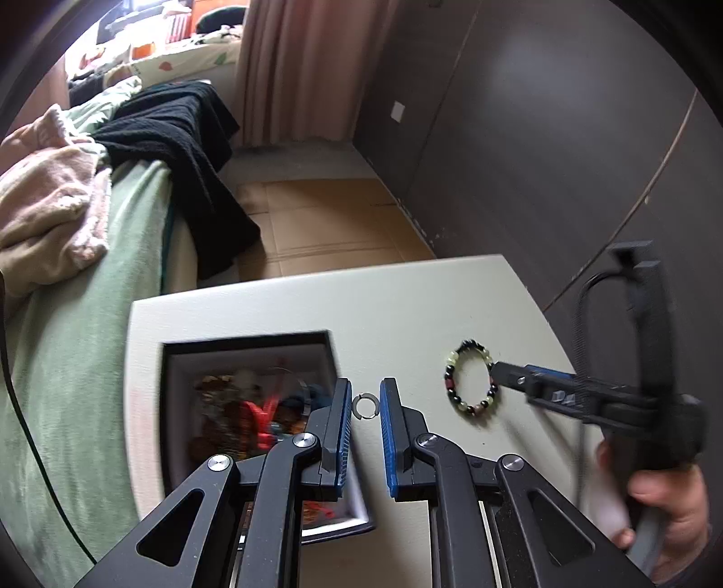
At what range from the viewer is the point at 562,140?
431 millimetres

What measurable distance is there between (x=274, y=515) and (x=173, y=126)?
2.172 feet

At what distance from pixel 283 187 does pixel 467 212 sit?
0.749 metres

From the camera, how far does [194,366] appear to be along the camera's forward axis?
146mm

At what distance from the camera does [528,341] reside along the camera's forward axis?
26.4cm

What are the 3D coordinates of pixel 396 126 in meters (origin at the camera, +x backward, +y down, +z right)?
(-1.021, -0.829, 0.141)

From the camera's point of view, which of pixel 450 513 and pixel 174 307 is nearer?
pixel 450 513

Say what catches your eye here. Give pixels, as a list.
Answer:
- small silver ring (364, 406)

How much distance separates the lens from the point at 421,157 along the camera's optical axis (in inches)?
36.70

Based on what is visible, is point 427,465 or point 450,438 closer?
point 427,465

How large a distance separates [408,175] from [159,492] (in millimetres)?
1191

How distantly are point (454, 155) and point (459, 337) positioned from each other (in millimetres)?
786

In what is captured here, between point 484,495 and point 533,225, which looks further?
point 533,225

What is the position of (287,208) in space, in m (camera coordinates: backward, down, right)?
(-0.977, -0.402, -0.292)

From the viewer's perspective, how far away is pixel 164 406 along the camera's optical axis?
0.377ft

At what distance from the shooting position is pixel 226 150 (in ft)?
2.589

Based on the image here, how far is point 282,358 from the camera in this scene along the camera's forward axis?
163 mm

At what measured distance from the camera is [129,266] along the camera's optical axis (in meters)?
0.223
